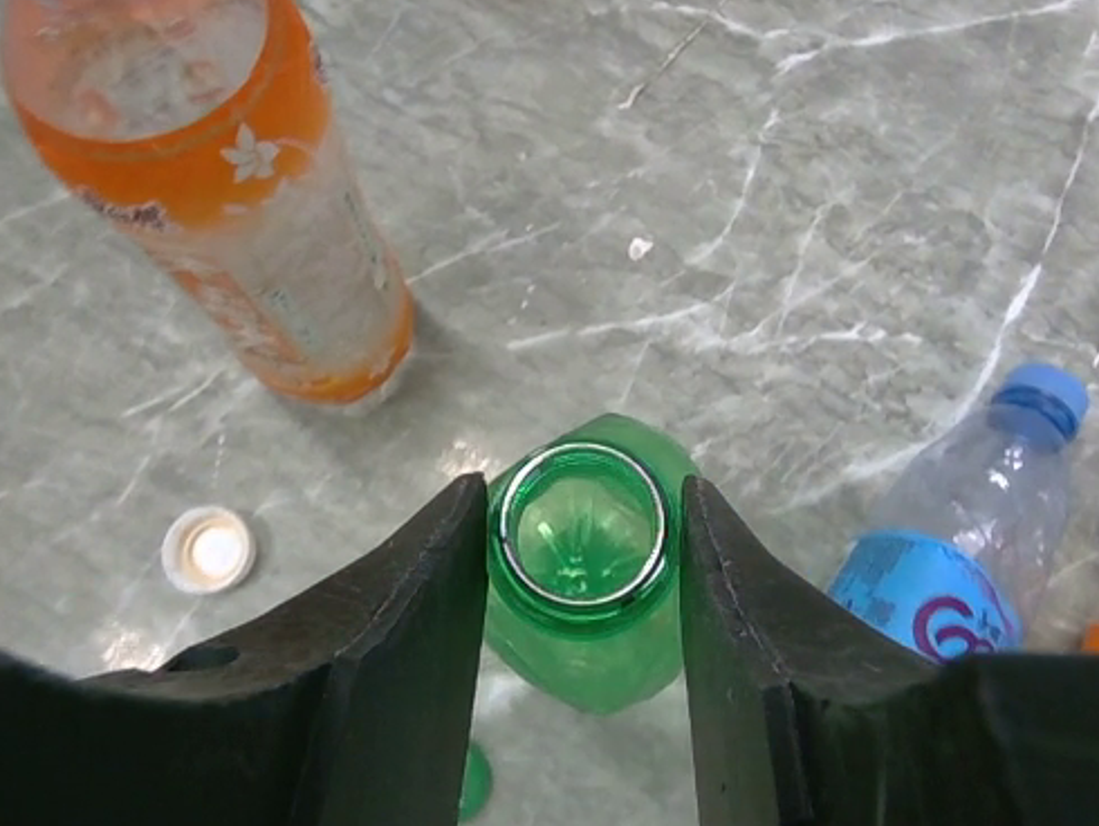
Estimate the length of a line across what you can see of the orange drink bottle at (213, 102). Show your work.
Physical size ≈ 6.1 cm
Opposite edges: (46, 165), (321, 62)
Size in pixels = √((321 - 46)² + (165 - 62)²) = 294 px
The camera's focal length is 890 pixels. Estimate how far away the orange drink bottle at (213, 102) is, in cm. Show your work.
Depth = focal length · physical size / size in pixels = 890 · 6.1 / 294 = 18.5 cm
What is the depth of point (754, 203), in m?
0.38
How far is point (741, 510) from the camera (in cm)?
34.2
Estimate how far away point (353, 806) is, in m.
0.07
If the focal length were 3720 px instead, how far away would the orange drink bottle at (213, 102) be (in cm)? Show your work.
Depth = focal length · physical size / size in pixels = 3720 · 6.1 / 294 = 77.2 cm
